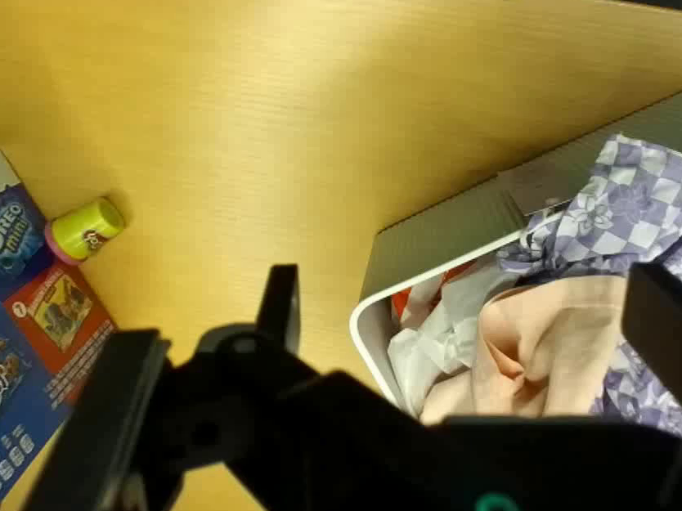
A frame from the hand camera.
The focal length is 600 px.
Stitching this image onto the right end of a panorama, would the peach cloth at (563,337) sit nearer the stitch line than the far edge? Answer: no
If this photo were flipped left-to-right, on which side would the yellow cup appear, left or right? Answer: right
